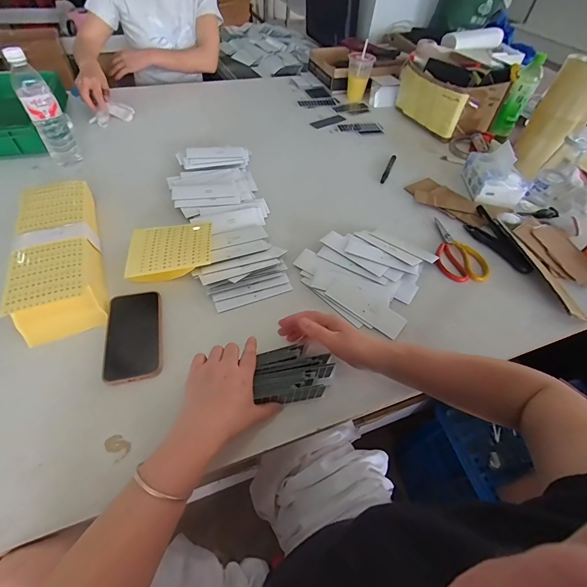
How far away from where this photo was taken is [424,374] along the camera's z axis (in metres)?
0.421

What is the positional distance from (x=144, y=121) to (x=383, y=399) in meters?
1.031

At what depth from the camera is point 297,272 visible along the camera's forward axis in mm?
603

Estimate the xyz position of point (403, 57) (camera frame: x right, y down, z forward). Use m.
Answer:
(0.373, -0.803, 1.107)

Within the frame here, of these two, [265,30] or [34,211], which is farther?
[265,30]

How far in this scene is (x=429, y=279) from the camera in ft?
1.961

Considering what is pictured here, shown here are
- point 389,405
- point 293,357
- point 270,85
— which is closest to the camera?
point 293,357

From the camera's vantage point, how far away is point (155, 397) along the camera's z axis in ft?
1.449

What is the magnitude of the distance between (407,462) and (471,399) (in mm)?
672

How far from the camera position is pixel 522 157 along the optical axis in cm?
93.0

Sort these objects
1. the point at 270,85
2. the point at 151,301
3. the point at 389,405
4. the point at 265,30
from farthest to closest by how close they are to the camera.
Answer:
the point at 265,30
the point at 270,85
the point at 389,405
the point at 151,301

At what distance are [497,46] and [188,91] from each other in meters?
1.067

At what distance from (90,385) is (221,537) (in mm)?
702

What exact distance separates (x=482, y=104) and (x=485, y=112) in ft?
0.105

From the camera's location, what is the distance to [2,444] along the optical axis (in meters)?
0.387

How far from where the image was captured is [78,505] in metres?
0.364

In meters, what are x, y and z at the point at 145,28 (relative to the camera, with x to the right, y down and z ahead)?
(-0.481, -0.857, 1.036)

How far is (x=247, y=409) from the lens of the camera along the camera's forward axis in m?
0.384

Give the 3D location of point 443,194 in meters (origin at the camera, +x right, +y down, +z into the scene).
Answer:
(0.352, -0.234, 0.768)

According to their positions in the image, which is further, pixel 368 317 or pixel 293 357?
pixel 368 317

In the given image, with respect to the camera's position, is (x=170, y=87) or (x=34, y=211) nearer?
(x=34, y=211)

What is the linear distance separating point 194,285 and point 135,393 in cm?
19.3

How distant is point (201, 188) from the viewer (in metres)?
0.700
